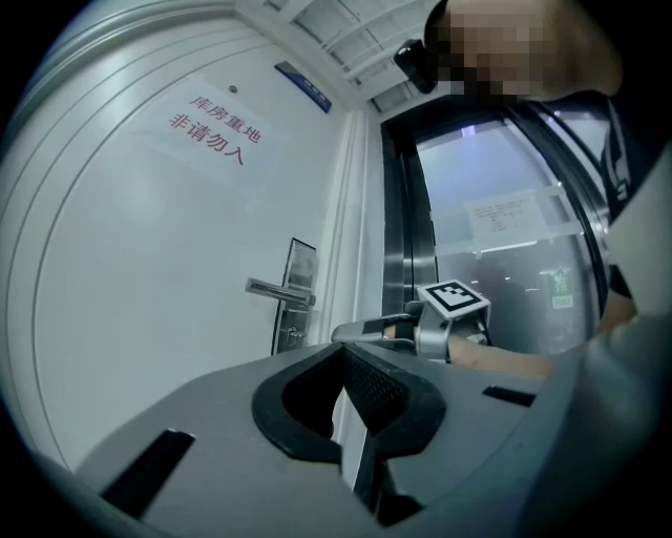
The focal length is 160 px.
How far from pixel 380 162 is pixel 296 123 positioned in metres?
0.576

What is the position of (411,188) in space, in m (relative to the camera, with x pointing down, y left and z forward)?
(-0.440, -0.406, 0.776)

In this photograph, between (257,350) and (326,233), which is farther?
(326,233)

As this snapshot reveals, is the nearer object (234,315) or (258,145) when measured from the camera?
(234,315)

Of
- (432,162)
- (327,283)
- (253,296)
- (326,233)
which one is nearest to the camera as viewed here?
(253,296)

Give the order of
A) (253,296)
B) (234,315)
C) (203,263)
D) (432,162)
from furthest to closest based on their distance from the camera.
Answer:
(432,162)
(253,296)
(234,315)
(203,263)

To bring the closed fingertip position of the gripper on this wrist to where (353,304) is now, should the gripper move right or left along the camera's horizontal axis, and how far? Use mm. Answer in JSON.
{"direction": "right", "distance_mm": 32}

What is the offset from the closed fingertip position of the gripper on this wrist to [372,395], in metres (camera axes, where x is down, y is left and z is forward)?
(0.017, -0.011, -0.037)

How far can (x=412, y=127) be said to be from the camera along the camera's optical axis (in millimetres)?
956

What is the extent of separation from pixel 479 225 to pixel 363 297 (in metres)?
0.578

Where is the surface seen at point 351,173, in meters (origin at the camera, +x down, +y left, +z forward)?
(-0.324, -0.047, 0.496)

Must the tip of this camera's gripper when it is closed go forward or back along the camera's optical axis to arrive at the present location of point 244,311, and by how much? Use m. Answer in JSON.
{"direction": "forward", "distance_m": 0.136}

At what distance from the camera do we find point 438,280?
0.575 m

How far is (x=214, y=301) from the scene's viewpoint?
212mm

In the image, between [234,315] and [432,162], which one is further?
[432,162]

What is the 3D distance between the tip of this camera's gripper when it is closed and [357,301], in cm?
30.0

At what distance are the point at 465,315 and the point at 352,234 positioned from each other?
0.344 metres

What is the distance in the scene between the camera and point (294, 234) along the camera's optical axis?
34.5 cm

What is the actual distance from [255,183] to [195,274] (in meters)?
0.210

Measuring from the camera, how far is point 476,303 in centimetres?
13.8

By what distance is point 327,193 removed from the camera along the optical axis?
1.448 ft

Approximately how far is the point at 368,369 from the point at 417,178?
99.8 cm

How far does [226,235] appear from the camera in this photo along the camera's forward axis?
23.6 centimetres

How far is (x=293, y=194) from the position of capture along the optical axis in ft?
1.157

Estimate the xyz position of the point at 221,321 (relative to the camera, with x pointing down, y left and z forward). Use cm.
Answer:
(8.5, 18.7, 21.4)

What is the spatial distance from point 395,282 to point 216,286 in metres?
0.546

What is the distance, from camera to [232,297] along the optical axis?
0.235 metres
